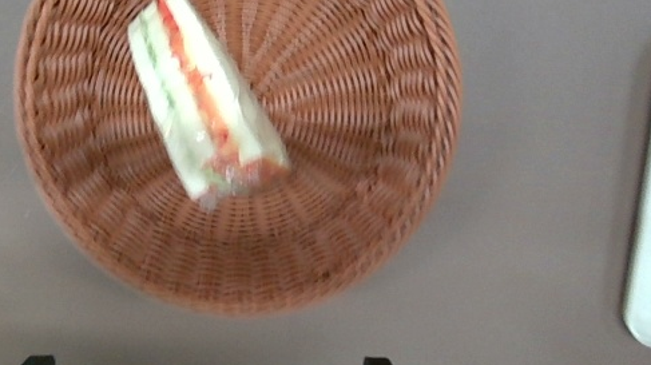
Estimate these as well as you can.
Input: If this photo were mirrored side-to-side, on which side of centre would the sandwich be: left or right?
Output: Right
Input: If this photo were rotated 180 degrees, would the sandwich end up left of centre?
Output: No
